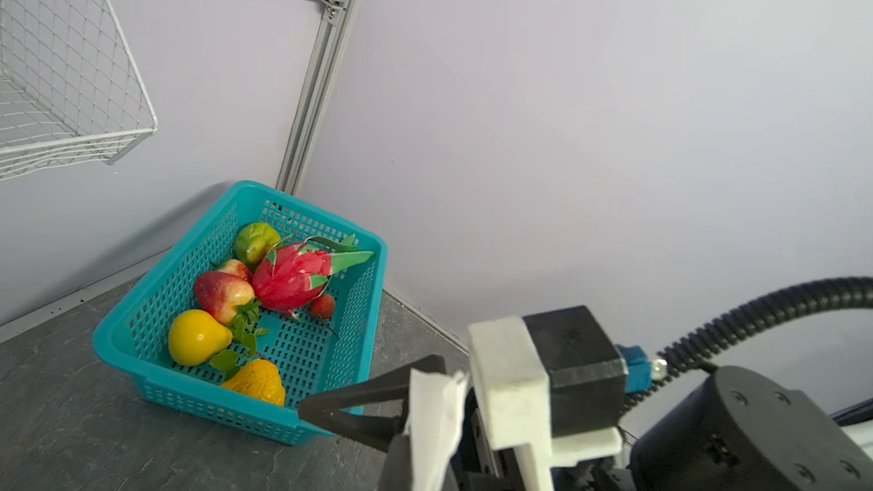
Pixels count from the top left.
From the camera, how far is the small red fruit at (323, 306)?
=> Approx. 59.0 centimeters.
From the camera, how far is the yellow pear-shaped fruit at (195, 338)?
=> Approx. 44.0 centimeters.
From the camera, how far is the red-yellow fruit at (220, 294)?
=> Approx. 47.6 centimeters.
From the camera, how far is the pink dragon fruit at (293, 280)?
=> Approx. 53.3 centimeters.
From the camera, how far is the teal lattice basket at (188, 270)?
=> Approx. 47.9 centimeters.
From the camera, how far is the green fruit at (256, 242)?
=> Approx. 57.6 centimeters.
